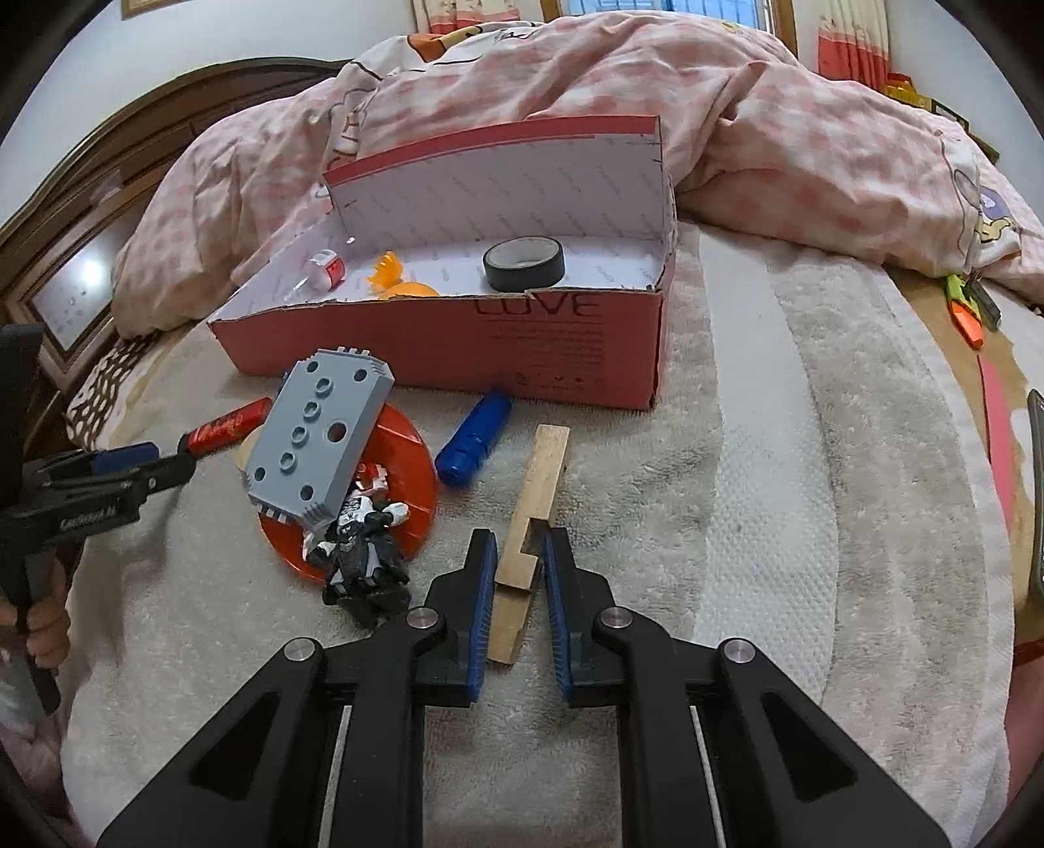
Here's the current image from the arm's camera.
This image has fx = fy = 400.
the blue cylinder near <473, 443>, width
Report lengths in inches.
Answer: Approx. 0.6 in
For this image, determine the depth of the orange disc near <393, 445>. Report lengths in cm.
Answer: Approx. 13.3 cm
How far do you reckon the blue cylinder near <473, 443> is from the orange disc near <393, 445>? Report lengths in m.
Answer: Approx. 0.028 m
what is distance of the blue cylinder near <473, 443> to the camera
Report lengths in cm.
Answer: Approx. 13.9 cm
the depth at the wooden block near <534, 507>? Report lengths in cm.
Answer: Approx. 12.0 cm
